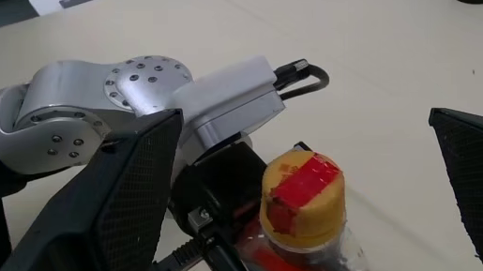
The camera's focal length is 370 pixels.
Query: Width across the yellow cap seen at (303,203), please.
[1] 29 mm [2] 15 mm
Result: 1
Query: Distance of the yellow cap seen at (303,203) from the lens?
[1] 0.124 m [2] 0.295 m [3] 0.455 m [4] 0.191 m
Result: 1
